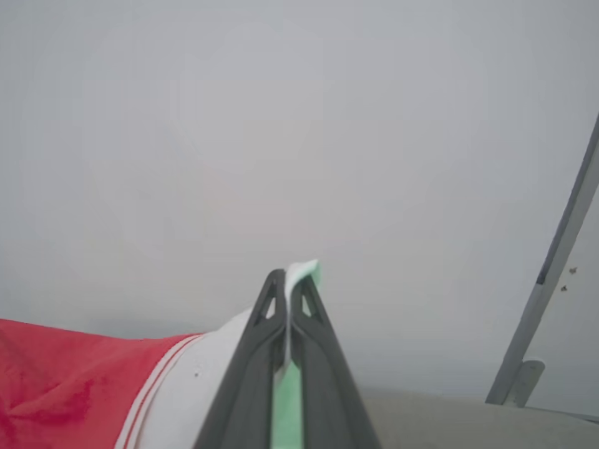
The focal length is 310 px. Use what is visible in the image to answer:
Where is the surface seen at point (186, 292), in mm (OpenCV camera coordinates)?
(-240, 144, 639)

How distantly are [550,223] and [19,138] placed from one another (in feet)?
2.907

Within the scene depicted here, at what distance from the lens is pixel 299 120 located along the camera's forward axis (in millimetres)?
434

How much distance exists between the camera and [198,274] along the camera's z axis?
608 millimetres

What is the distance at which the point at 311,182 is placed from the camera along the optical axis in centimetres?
47.4

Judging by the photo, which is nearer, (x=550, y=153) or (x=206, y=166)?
(x=550, y=153)

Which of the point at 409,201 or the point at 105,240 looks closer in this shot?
the point at 409,201

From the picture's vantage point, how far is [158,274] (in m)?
0.626

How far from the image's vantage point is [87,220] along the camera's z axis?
58.7 cm

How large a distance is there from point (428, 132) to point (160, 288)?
0.586 metres

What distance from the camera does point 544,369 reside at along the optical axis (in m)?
0.540

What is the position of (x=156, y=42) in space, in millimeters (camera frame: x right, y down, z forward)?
(-202, -258, 417)

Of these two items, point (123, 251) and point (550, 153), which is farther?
point (123, 251)

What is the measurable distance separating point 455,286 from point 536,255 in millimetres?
122

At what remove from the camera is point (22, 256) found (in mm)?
675

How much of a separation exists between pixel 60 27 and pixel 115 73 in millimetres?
108

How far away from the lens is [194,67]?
0.424 m
